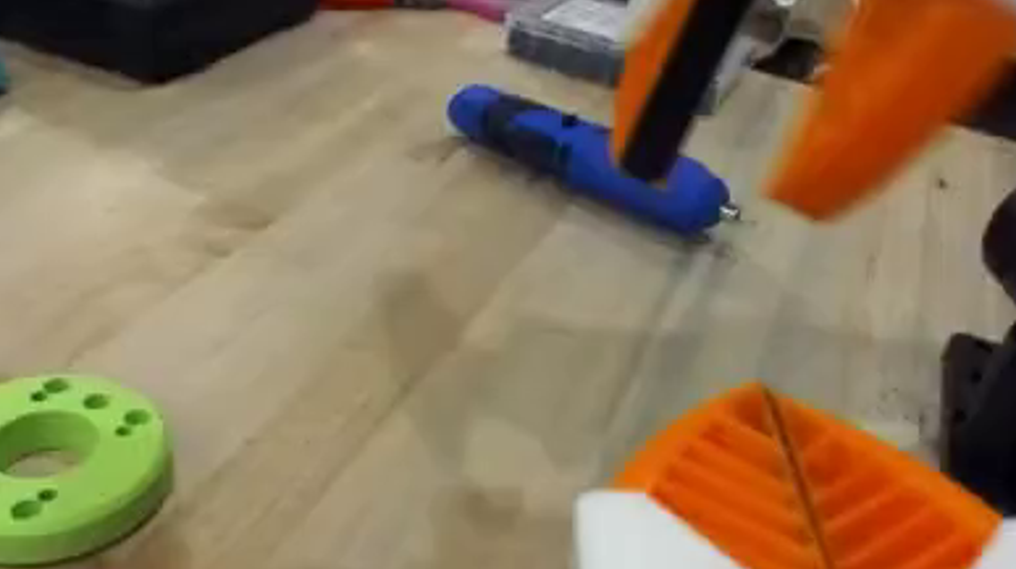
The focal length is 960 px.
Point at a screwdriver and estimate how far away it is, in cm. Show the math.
Position in the image: (555, 142)
Opposite edges: (581, 192), (606, 126)
Span in the image = √((606 − 581)² + (192 − 126)²) = 71 px
True span ≈ 4.7 cm
Depth = focal length × true span / span in the image = 960 × 4.7 / 71 = 63.5 cm
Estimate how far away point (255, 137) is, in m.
0.631
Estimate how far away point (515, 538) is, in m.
0.387
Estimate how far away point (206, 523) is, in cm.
36.8
